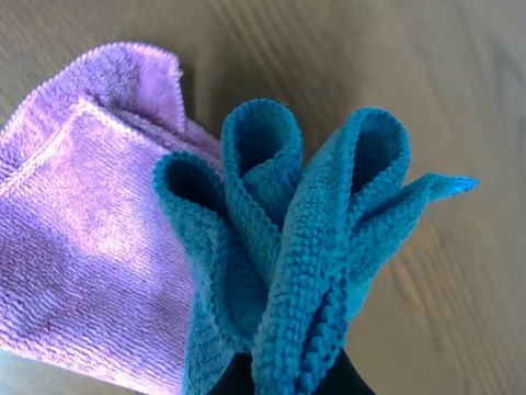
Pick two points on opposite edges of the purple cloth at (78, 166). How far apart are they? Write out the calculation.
True size: about 13.4 cm
Opposite edges: (45, 362), (99, 47)
Apparent size = sqrt((99 - 45)^2 + (362 - 47)^2) = 320 px
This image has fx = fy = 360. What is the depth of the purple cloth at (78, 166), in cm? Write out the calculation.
Depth = focal length * true size / apparent size = 360 * 13.4 / 320 = 15.1 cm
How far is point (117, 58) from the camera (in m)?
0.154
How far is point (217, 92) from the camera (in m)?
0.218
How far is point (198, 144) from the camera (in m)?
0.186
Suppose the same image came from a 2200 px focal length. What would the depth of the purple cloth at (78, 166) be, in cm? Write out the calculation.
Depth = focal length * true size / apparent size = 2200 * 13.4 / 320 = 92.1 cm
